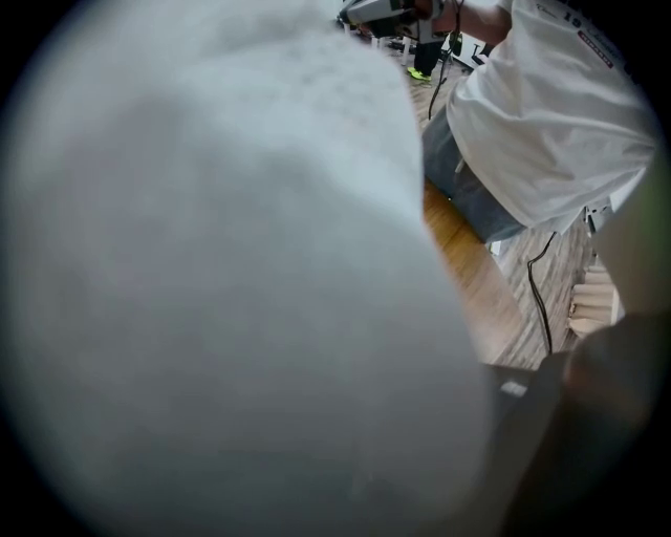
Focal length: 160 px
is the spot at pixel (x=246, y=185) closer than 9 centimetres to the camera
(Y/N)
Y.
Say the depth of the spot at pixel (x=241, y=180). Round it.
6 centimetres.
